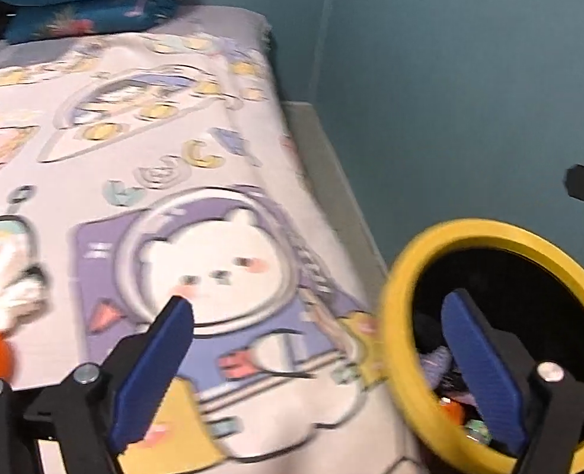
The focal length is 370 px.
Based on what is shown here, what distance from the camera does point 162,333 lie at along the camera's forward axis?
0.304ft

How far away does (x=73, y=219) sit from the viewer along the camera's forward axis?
0.33m

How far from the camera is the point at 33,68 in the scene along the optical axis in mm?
603

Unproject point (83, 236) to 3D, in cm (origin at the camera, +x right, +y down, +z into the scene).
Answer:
(-20.2, 0.4, 31.2)

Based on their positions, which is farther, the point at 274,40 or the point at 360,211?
the point at 274,40

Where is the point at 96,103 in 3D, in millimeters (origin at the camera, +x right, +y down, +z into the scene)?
(-316, -202, 492)

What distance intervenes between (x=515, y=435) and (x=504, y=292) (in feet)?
1.20

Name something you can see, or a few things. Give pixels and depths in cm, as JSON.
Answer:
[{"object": "bed", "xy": [211, 131], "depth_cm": 44.1}]

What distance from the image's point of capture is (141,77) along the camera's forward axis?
22.38 inches

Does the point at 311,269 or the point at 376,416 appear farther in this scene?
the point at 311,269

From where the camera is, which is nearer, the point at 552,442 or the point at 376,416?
the point at 552,442

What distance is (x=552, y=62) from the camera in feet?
1.27

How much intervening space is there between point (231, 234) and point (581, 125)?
1.542 ft

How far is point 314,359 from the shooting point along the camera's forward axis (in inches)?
10.07

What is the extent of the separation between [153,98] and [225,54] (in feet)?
0.88

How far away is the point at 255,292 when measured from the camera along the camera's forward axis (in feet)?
0.95

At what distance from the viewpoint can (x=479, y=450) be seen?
18.4 cm

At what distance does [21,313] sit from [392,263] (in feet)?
2.92
